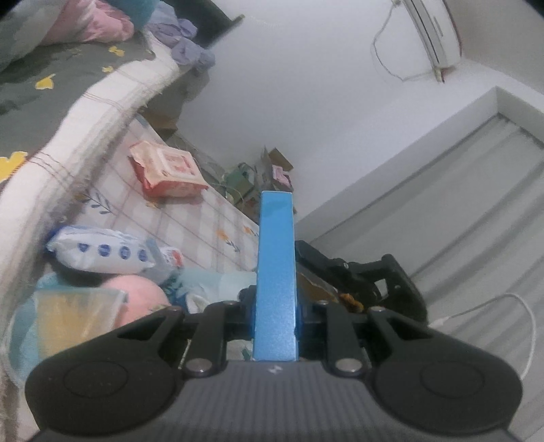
depth reading for the spot at [429, 69] - 1.65 metres
distant one of the spot at [303, 327], the spot at [71, 183] - the spot at [71, 183]
3D distance between the spot at [303, 327] and the spot at [470, 201] - 1.86 metres
camera depth of the spot at [285, 41] - 1.45 metres
farther item, the spot at [177, 417] vs the spot at [408, 248] - the spot at [408, 248]
the spot at [177, 417] ↔ the spot at [408, 248] distance - 1.76 metres
the spot at [470, 201] camera distance - 1.37 metres
